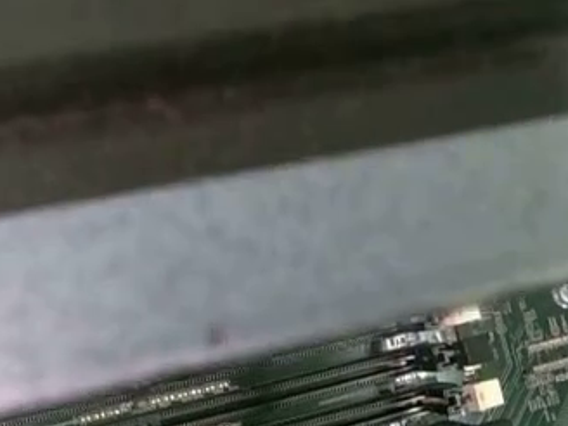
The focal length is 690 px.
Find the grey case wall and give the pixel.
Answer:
(210, 146)

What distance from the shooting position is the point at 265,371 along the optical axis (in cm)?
17.2

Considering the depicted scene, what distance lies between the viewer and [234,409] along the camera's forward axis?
16.9 centimetres

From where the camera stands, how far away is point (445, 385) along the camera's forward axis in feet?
0.57

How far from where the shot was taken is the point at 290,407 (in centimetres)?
17.2

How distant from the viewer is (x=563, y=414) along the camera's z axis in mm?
189

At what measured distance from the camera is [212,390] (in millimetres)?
169

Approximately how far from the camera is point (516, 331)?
191 mm
